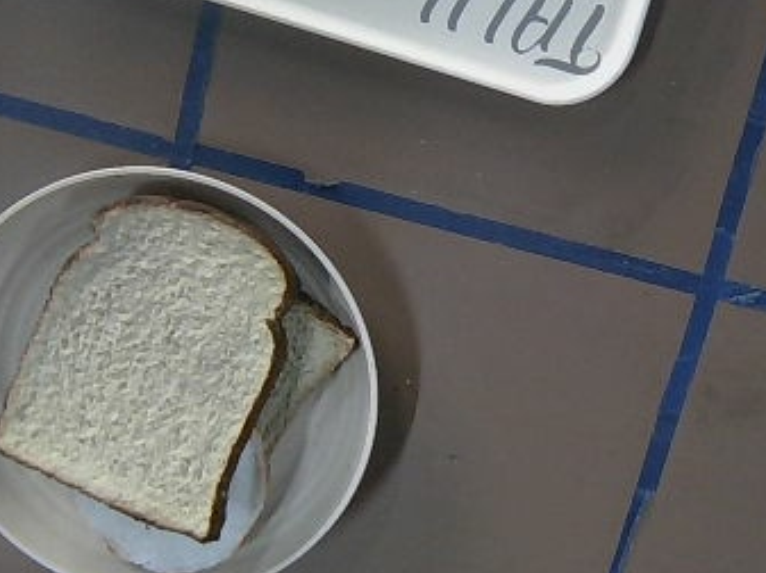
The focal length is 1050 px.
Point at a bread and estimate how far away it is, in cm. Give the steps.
Location: (153, 358)
Opposite edges: (99, 499), (210, 210)
Apparent span = sqrt((210 - 99)^2 + (499 - 210)^2) = 310 px
True span ≈ 13.3 cm
Depth = focal length * true span / apparent span = 1050 * 13.3 / 310 = 45.0 cm
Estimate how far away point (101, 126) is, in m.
0.47
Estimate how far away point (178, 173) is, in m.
0.45
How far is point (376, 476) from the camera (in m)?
0.50
